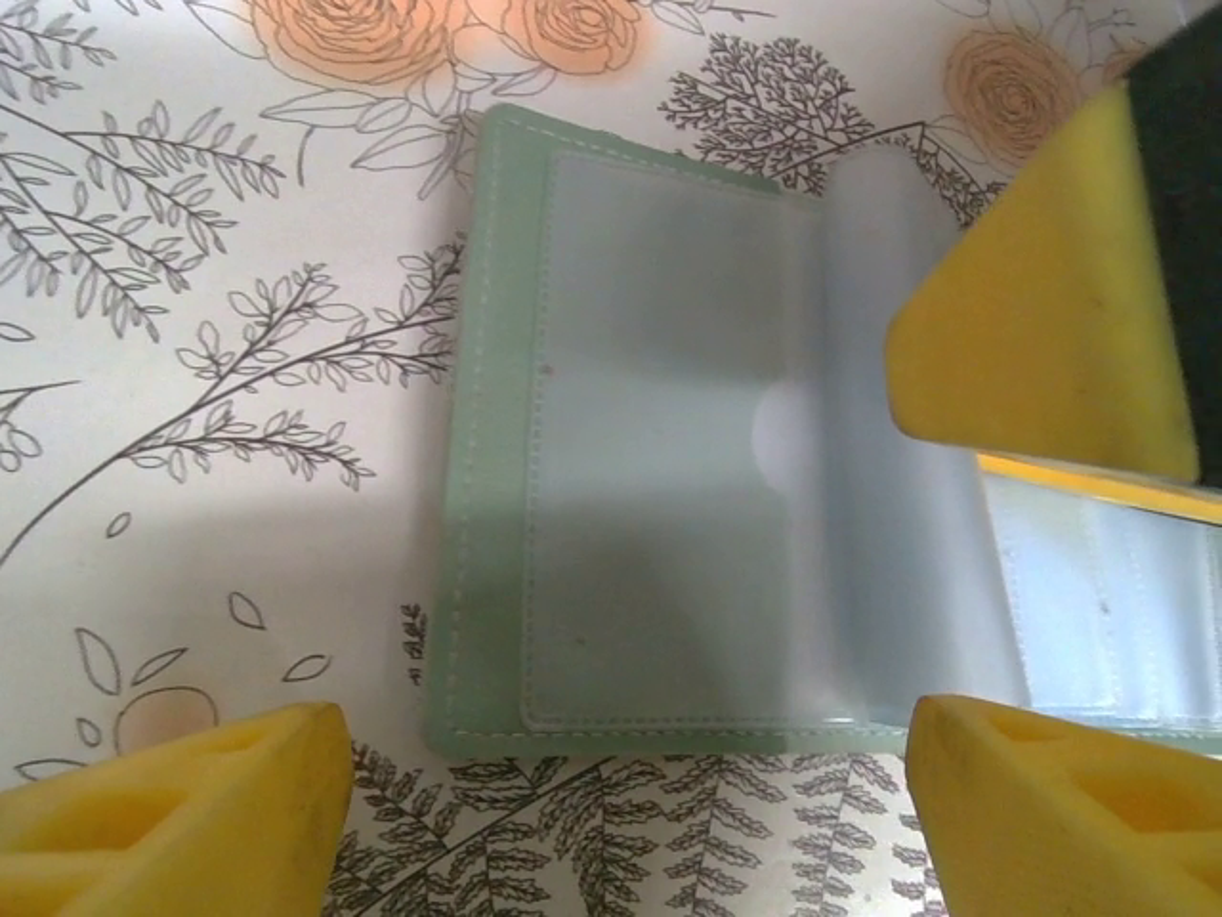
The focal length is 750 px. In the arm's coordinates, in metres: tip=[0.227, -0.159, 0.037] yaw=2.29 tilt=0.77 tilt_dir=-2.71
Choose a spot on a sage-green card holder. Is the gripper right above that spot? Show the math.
Sage-green card holder: at (701, 553)
Going straight down, the gripper lands at: (593, 722)
Error right in the image: about 0.018 m
Error up in the image: about 0.027 m
Image right, in the arm's axes = (cos(yaw), sin(yaw)) = (cos(2.29), sin(2.29)) = (-0.659, 0.752)
Image up, in the arm's axes = (-sin(yaw), cos(yaw)) = (-0.752, -0.659)
Move = error right * image right + error up * image up = 0.018 * (-0.659, 0.752) + 0.027 * (-0.752, -0.659) = (-0.032, -0.004) m
Goal = tip + move = (0.227, -0.159) + (-0.032, -0.004) = (0.195, -0.163) m
Length of the move = sqrt((-0.032)^2 + (-0.004)^2) = 0.032 m
Lined up (within 0.02 m)? 0.032 >= 0.02, so no
